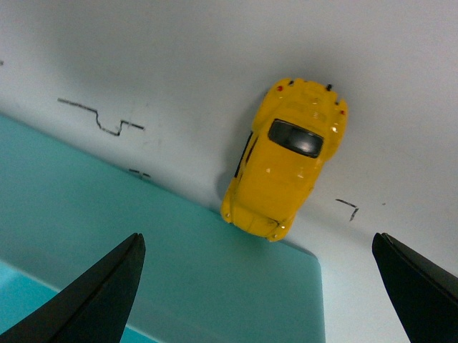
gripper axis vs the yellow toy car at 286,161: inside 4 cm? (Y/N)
Y
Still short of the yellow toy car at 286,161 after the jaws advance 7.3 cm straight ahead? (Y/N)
N
